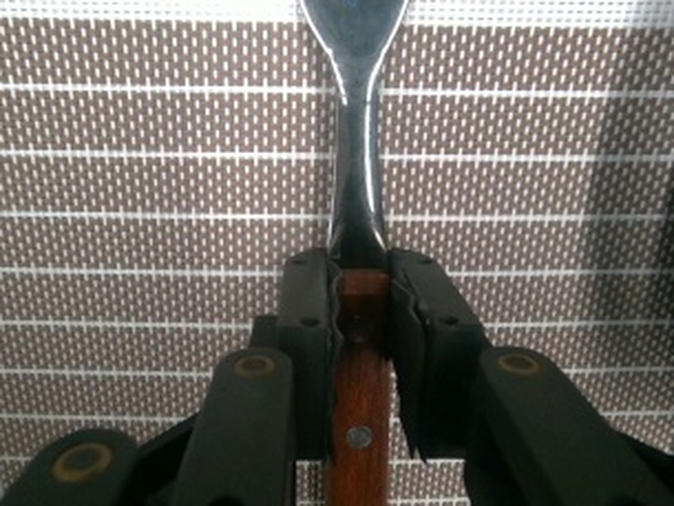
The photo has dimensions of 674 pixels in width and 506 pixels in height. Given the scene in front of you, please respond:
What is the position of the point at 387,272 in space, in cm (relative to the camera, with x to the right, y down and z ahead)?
(0.9, 0.4, 8.7)

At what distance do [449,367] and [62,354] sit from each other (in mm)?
90

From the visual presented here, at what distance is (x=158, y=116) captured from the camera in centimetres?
9.5

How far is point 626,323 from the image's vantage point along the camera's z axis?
0.382ft

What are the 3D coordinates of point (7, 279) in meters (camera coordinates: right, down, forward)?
(-0.074, 0.006, 0.104)

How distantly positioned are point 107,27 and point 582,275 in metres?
0.11

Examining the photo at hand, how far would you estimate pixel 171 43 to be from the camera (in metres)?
0.09

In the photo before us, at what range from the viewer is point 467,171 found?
0.10 metres

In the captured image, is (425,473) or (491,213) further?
(425,473)

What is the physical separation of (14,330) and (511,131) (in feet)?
0.39

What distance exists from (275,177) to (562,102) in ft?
0.20

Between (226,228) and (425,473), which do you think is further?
(425,473)

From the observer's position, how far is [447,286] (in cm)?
8.1

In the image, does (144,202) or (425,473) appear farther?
(425,473)

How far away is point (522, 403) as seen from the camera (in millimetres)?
62

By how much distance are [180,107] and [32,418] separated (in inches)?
3.41

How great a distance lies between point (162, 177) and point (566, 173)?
0.280 ft

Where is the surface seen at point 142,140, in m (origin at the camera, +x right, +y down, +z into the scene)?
(-0.040, -0.023, 0.096)

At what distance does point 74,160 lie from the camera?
9.6 centimetres

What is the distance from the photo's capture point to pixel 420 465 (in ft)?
0.41

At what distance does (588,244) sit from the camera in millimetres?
110
